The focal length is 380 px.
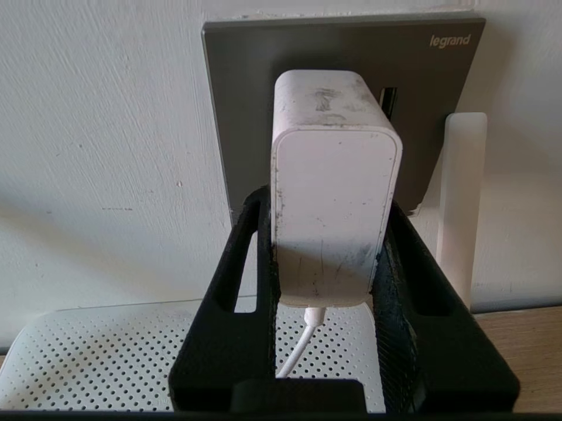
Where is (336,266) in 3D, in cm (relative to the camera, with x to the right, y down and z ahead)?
(1.6, 1.6, 10.8)

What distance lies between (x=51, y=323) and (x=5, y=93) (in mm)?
154

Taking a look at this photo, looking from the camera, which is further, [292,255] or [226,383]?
[292,255]

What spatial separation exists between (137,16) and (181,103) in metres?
0.03

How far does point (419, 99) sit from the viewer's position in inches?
5.49

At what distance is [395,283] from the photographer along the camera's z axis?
8.7 cm

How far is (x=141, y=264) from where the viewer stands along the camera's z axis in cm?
21.2

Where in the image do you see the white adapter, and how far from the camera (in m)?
[333, 187], 0.091 m

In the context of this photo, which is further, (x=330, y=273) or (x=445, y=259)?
(x=445, y=259)

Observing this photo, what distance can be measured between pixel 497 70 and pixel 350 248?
0.10m

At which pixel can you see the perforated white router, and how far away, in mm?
(87,351), 221 mm

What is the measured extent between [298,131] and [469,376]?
0.189 ft

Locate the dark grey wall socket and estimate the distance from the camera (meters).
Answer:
(245, 88), 0.131 meters

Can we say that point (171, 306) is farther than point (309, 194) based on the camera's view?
Yes

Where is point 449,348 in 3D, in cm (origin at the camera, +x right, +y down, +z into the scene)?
(3.2, 2.6, 7.0)

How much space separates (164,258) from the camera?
0.21 metres

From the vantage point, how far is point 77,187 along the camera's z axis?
0.562 ft

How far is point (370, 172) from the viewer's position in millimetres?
88

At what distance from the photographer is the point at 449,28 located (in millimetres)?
121

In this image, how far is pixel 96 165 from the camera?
0.16 metres
